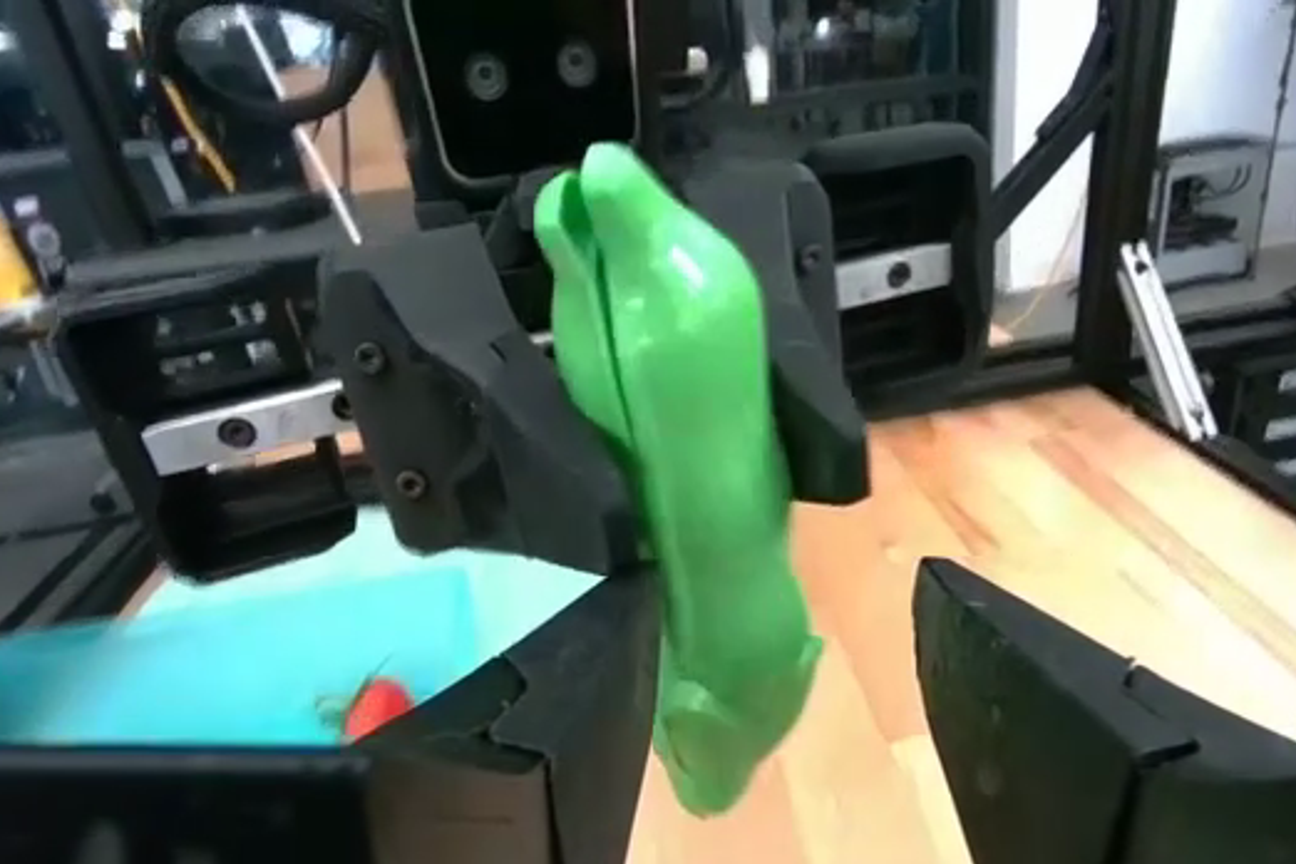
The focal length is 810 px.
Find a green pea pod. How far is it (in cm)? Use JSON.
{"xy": [659, 331], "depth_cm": 9.6}
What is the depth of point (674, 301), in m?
0.095
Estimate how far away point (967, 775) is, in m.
0.088
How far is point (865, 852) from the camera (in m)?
0.302
